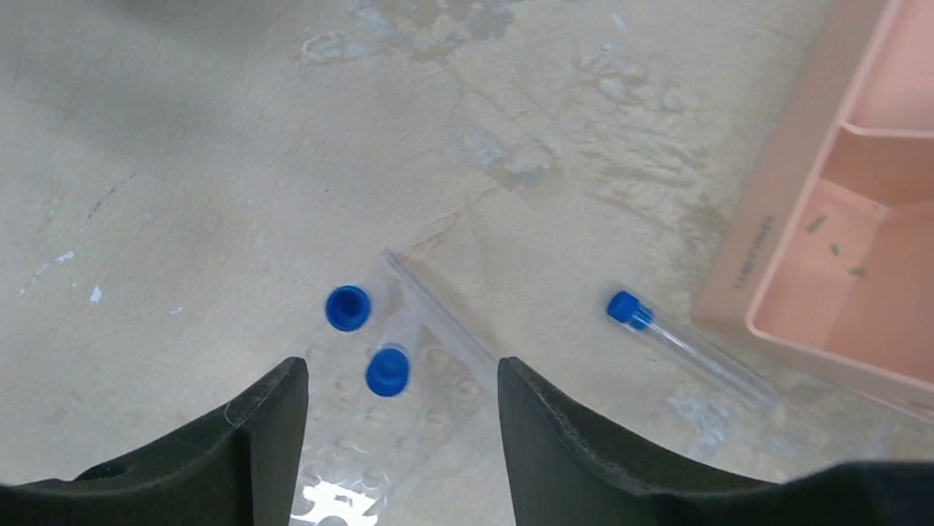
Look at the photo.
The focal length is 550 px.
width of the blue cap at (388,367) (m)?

0.013 m

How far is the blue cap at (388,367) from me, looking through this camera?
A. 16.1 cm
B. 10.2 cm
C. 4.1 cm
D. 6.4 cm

A

